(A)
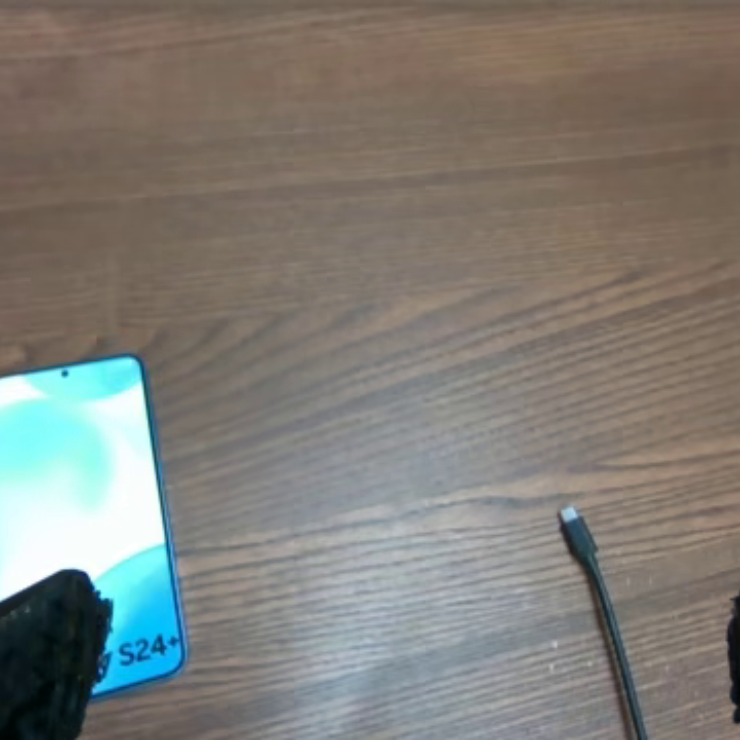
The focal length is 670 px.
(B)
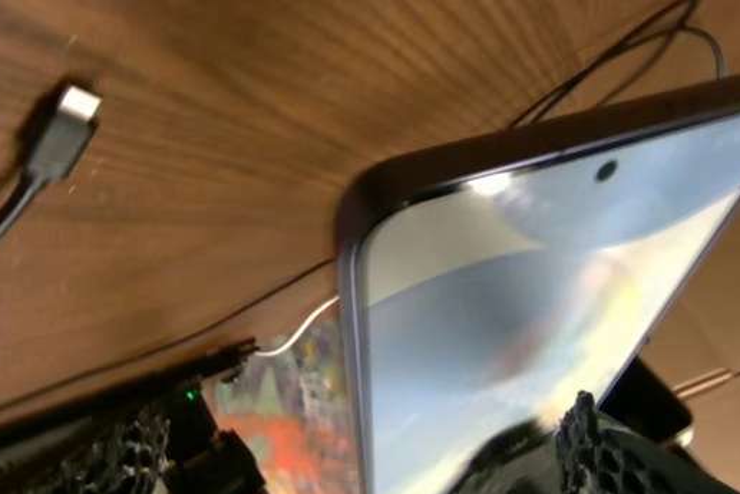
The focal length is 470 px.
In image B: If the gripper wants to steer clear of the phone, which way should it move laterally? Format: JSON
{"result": "left"}
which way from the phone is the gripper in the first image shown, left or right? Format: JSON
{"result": "right"}
